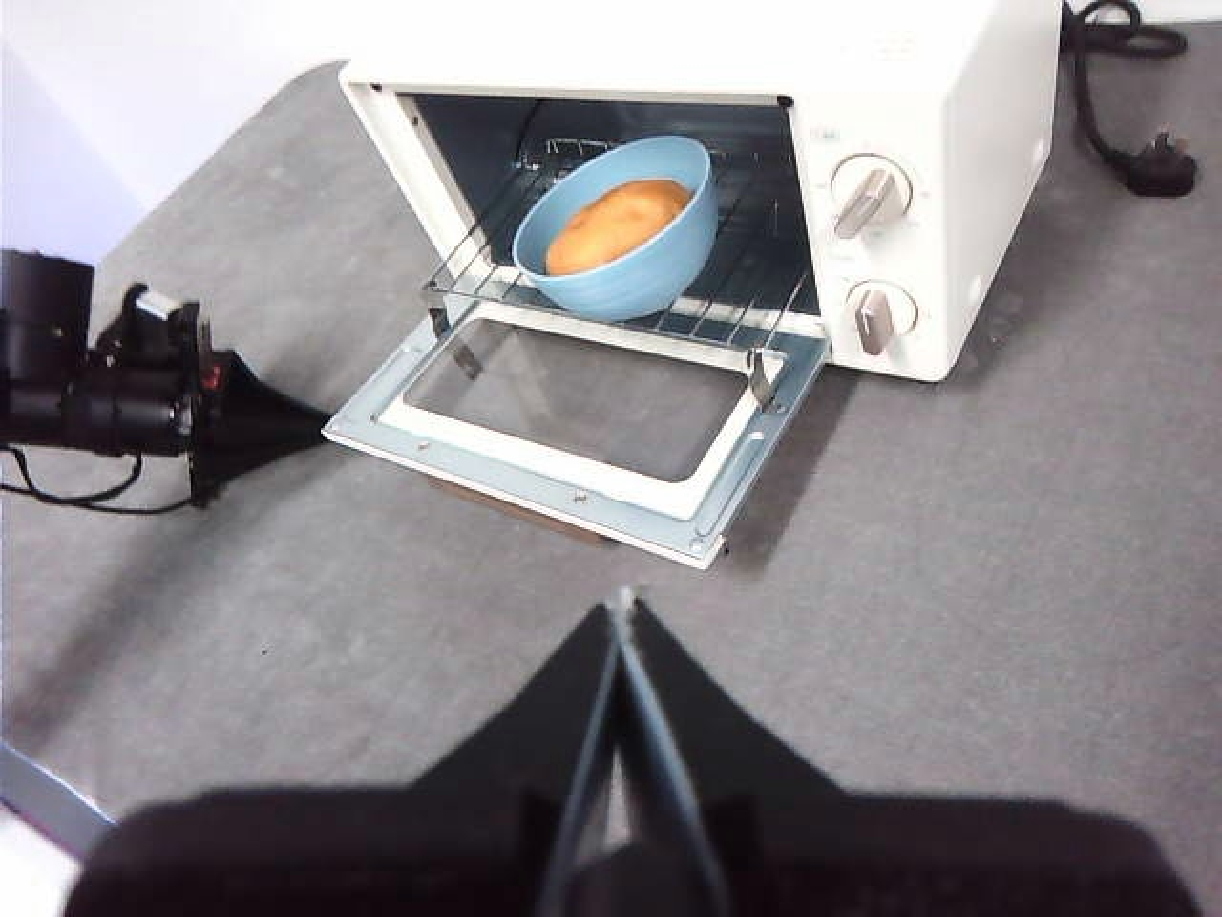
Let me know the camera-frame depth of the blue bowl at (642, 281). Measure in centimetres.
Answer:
45.0
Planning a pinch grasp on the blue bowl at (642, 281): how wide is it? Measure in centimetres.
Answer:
11.2
